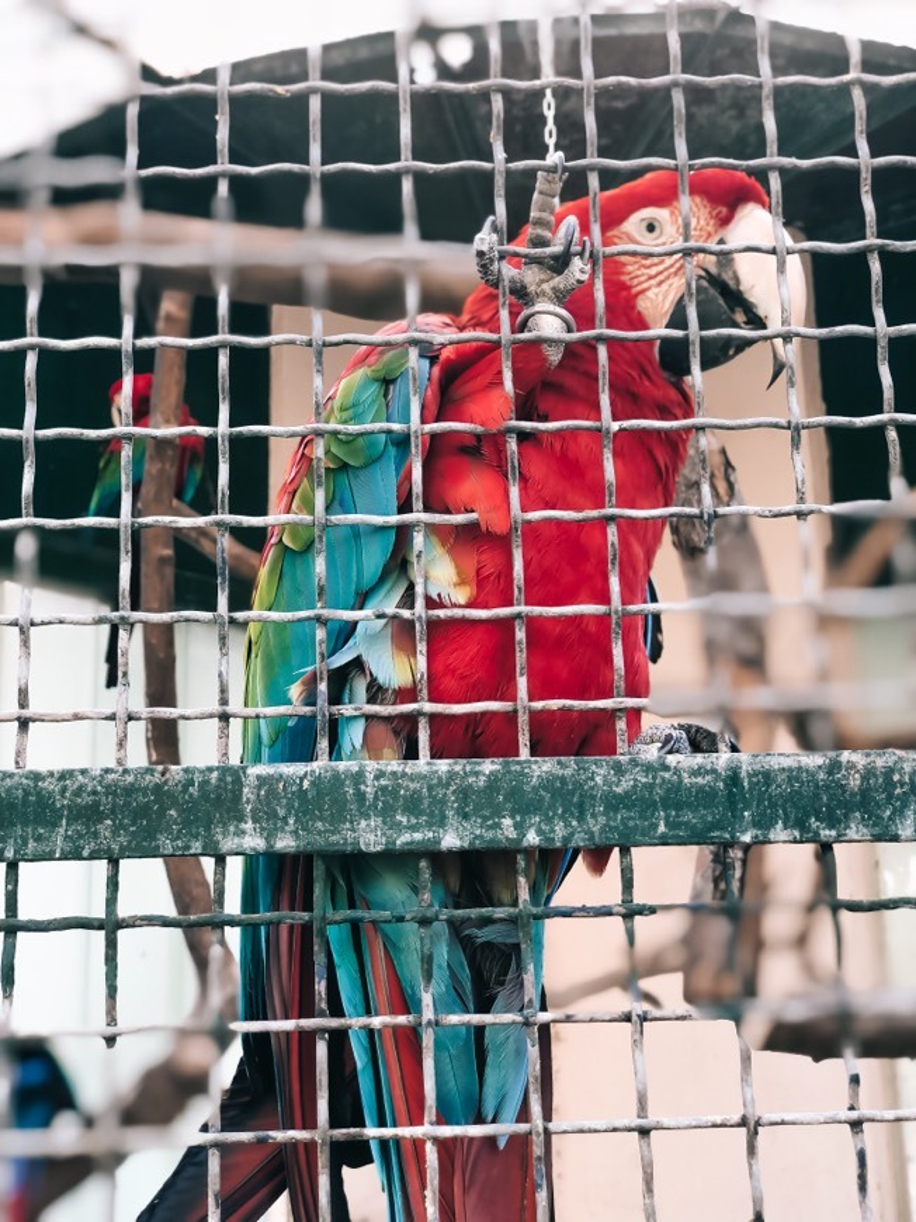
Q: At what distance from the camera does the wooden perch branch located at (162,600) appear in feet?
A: 6.3
